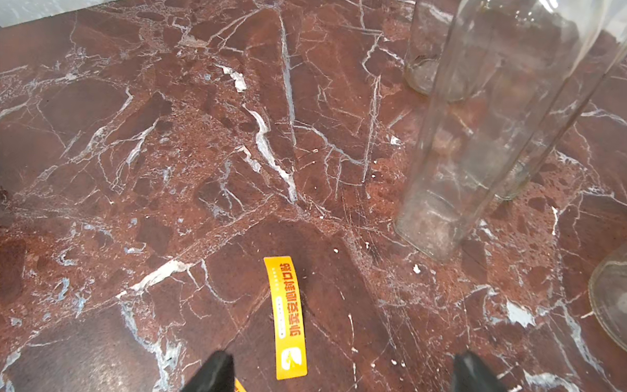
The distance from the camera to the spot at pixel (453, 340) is 9.8 inches.
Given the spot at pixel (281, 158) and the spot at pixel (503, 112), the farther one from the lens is the spot at pixel (281, 158).
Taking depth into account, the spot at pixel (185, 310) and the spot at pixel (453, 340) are 7.6 inches apart.
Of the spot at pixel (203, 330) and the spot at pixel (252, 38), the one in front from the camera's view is the spot at pixel (203, 330).
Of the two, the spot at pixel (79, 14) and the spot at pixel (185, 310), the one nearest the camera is the spot at pixel (185, 310).
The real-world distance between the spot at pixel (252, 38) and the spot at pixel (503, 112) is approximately 13.8 inches.
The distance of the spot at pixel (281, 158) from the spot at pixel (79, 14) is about 14.0 inches.
